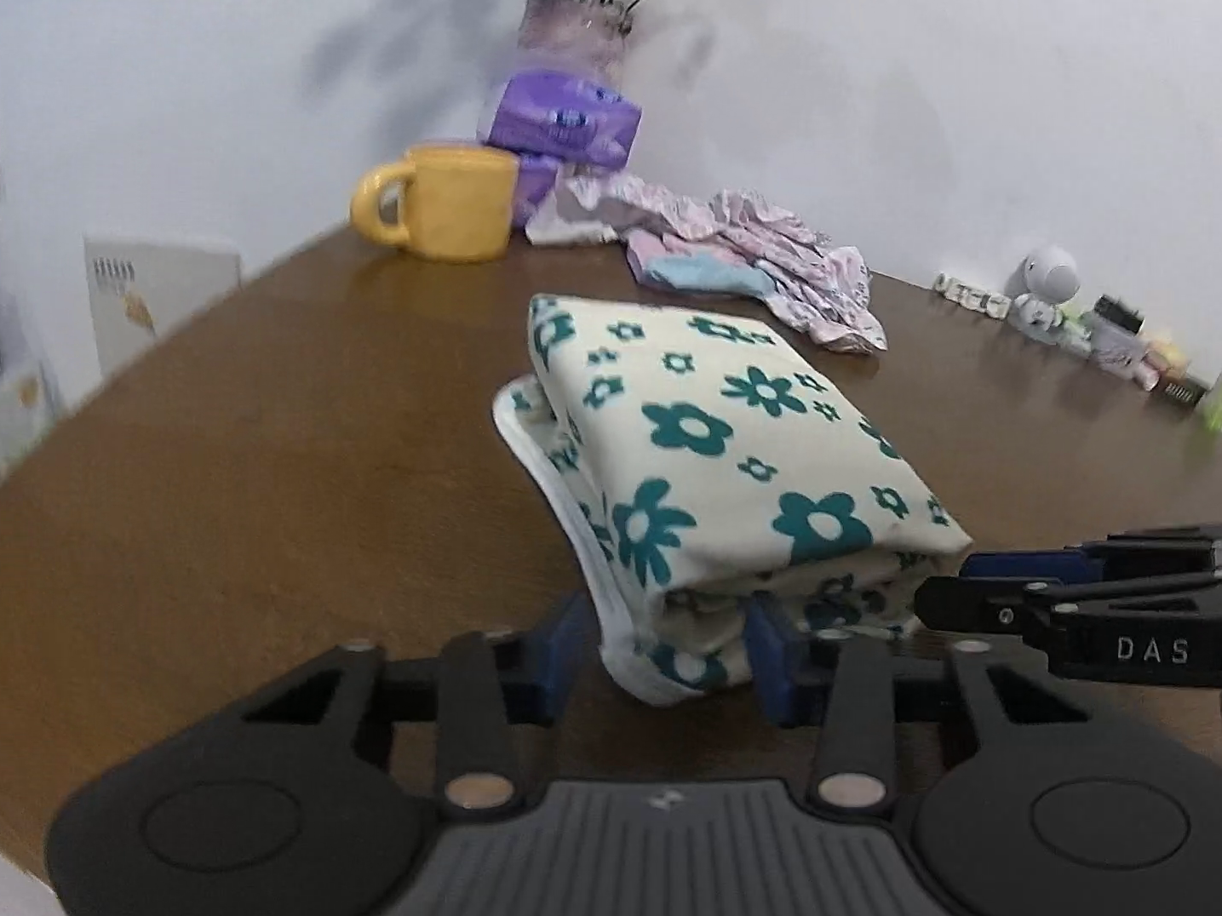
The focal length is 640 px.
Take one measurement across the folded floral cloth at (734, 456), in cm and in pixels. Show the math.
Actual size ~ 12.0 cm
Endpoints: (564, 534), (852, 404)
Size in the image = sqrt((852 - 564)**2 + (534 - 404)**2) = 316 px
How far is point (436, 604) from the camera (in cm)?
19.7
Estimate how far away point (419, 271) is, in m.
0.430
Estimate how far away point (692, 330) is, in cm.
25.3
